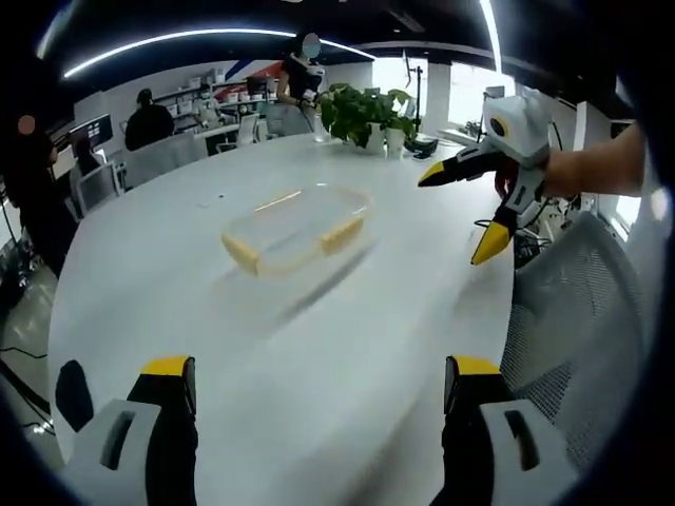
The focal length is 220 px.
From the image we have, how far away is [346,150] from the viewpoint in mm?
813

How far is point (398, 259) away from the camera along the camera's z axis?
29.3cm

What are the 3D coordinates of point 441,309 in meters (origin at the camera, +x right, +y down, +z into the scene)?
(0.122, 0.061, 0.225)

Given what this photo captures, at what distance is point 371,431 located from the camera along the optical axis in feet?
0.429

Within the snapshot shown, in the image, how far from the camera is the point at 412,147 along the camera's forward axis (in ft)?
2.808

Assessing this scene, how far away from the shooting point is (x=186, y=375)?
0.080 metres

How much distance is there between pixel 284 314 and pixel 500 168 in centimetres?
32.8

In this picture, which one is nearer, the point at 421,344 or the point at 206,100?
the point at 421,344

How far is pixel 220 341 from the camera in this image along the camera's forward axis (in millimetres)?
191

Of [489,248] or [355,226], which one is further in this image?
[355,226]

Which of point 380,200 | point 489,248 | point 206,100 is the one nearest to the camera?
point 489,248

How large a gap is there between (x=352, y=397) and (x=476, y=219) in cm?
42.4

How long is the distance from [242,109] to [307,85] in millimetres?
3520

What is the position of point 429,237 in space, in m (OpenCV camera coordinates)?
(0.156, -0.029, 0.336)

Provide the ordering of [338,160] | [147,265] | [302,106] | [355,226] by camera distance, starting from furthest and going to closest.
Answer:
1. [302,106]
2. [338,160]
3. [147,265]
4. [355,226]

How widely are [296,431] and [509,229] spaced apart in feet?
0.884

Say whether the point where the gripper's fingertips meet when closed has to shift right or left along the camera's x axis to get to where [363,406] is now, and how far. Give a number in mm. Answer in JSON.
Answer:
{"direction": "right", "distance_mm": 27}

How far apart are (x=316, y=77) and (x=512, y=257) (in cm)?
167.3

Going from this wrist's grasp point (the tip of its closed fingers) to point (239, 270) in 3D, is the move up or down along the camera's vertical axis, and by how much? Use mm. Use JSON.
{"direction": "up", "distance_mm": 31}

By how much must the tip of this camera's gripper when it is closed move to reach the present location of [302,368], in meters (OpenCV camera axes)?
(-0.024, 0.048, 0.052)

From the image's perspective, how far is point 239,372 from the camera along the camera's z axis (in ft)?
0.549

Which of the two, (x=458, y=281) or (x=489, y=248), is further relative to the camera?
(x=458, y=281)

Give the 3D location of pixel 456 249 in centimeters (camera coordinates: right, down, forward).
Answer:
(19.5, -1.0, 31.6)

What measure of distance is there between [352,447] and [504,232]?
0.236 m

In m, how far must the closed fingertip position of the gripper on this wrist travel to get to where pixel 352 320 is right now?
0.097

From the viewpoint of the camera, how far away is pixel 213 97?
3422 millimetres

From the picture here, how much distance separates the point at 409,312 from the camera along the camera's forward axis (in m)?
0.225
